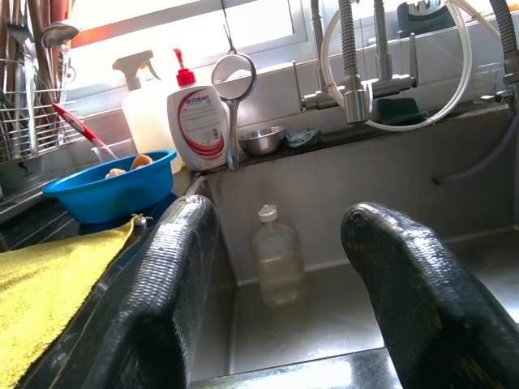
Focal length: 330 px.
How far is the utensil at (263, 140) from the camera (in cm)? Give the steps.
Actual size ≈ 7.4 cm
Endpoints: (241, 146), (285, 136)
Apparent size = √((285 − 241)² + (146 − 136)²) = 45 px
Distance from the camera = focal length × actual size / apparent size = 330 × 7.4 / 45 = 54.3 cm
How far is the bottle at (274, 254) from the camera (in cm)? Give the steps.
Actual size ≈ 7.5 cm
Endpoints: (255, 259), (299, 250)
Apparent size = √((299 − 255)² + (259 − 250)²) = 45 px
Distance from the camera = focal length × actual size / apparent size = 330 × 7.5 / 45 = 55.0 cm
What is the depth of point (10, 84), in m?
0.43
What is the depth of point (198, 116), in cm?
51.4
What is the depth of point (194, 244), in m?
0.07
